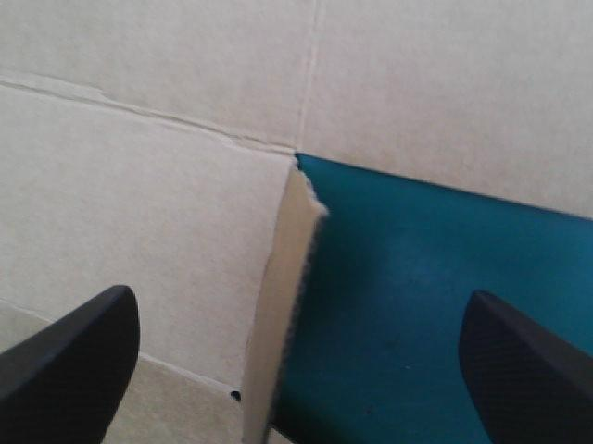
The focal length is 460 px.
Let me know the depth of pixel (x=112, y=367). 10.7cm
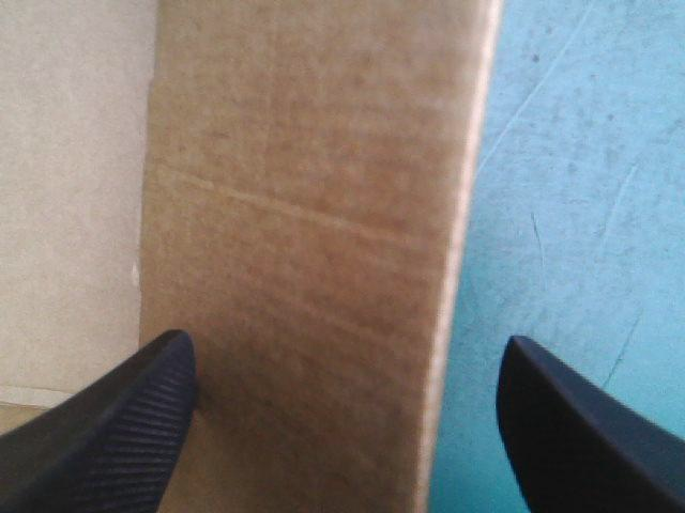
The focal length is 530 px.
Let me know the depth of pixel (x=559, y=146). 17.7cm
